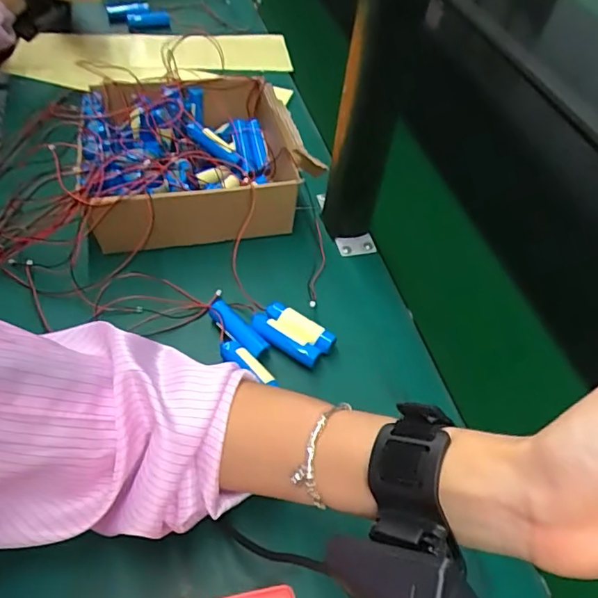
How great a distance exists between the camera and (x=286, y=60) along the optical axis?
2.496 ft

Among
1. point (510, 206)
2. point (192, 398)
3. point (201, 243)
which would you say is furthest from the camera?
point (510, 206)

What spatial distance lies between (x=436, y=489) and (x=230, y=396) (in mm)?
134

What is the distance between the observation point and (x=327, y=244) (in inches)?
21.60

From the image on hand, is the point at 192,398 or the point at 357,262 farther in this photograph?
the point at 357,262

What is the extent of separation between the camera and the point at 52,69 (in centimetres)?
68.7

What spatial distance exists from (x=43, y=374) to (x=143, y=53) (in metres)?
0.658

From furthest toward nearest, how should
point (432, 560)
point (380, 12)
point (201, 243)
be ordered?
1. point (201, 243)
2. point (380, 12)
3. point (432, 560)

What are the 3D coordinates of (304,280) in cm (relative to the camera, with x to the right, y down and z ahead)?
(0.6, -1.8, 51.6)

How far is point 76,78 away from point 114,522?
0.596m

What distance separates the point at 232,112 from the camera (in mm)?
621

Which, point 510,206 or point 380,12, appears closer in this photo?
point 380,12

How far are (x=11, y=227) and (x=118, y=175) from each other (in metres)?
0.117

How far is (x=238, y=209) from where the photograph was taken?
49.8 centimetres

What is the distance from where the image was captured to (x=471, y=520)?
22.6cm

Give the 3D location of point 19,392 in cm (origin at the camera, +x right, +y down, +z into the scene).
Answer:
(-13.4, 4.5, 24.8)

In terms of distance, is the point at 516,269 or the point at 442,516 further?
the point at 516,269

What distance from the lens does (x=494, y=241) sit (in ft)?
2.565

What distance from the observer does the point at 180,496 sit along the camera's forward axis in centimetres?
29.8

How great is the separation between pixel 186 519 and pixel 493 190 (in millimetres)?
596

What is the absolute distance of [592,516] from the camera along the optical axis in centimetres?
19.3

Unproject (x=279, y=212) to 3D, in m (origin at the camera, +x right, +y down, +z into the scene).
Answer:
(-0.019, -0.088, 0.525)

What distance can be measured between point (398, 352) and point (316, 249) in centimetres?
13.4
